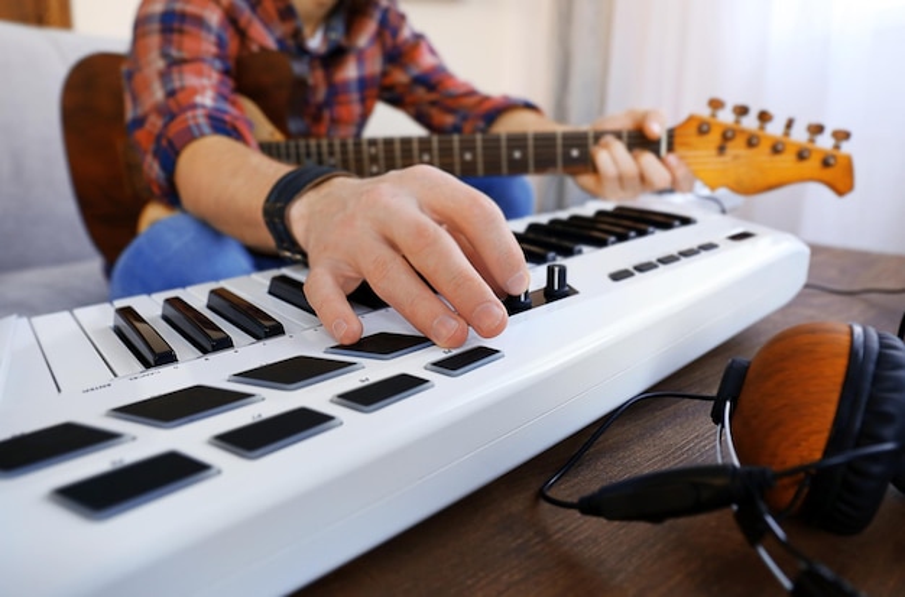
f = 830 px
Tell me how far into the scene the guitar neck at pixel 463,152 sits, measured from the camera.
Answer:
Approx. 91.4 centimetres
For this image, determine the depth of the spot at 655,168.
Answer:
Approx. 90.1 centimetres
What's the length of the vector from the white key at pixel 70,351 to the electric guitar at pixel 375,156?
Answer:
Approx. 54.8 centimetres
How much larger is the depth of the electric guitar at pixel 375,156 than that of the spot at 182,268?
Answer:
Approx. 24.7 centimetres
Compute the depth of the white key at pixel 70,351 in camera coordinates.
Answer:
Approx. 41.8 centimetres
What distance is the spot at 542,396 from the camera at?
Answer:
Approx. 38.9 centimetres
